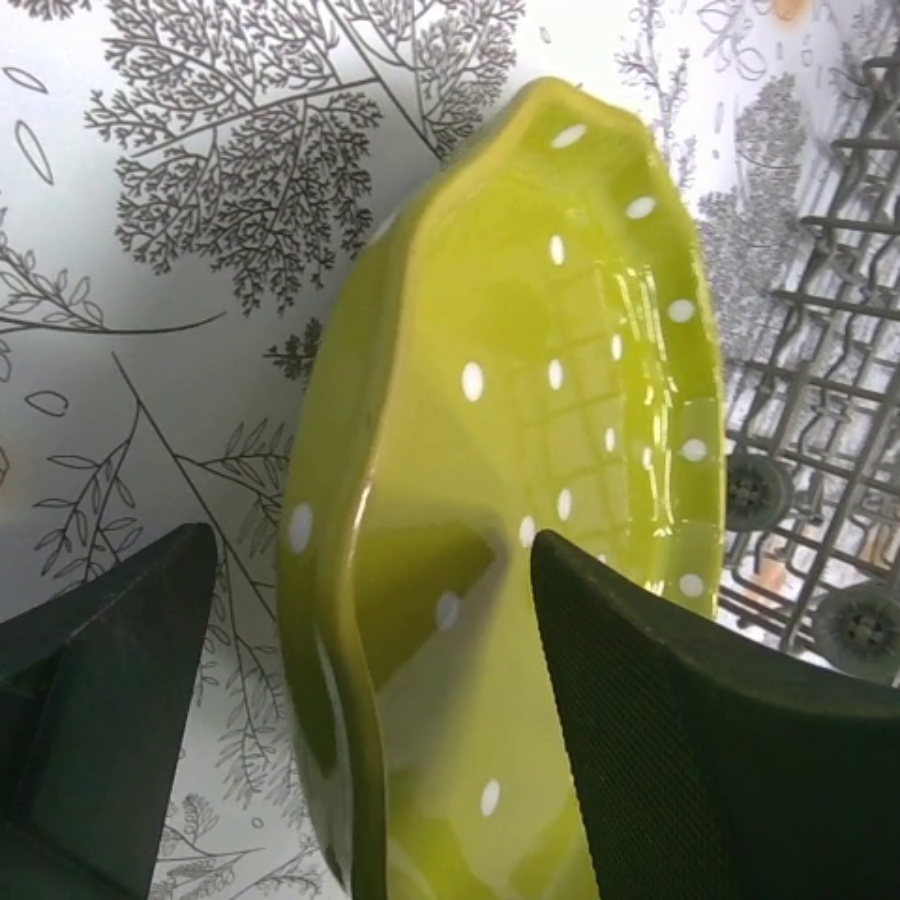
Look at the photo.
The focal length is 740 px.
- Does aligning the hand with the dish rack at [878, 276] involve moving right? True or false?
- True.
- how far r the fingers from the yellow-green dotted plate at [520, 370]
(Unit: metres) Reply in plain English.
- Measured from the fingertips, the yellow-green dotted plate is 0.053 m away.
- How far in front of the end effector tip, along its axis, is the dish rack in metres? Reply in plain English.
- For the fingertips to be even with the dish rack, the arm must advance 0.231 m.
